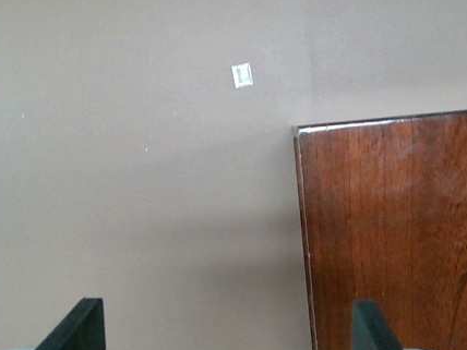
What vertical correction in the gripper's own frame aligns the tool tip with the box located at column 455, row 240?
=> 26 mm down
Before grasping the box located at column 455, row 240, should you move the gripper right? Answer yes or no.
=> yes
